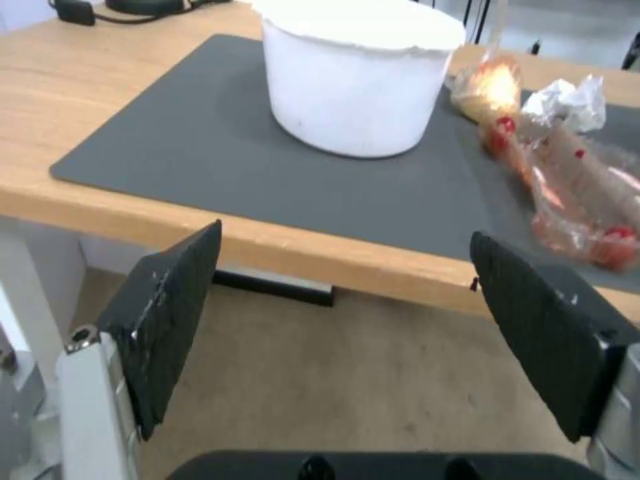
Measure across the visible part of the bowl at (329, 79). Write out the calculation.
Actual size ≈ 18.3 cm
Endpoints: (267, 79), (444, 79)
Size in the image = 444 − 267 = 177 px
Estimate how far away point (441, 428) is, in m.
0.997
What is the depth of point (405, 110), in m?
0.324
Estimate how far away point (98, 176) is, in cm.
29.0
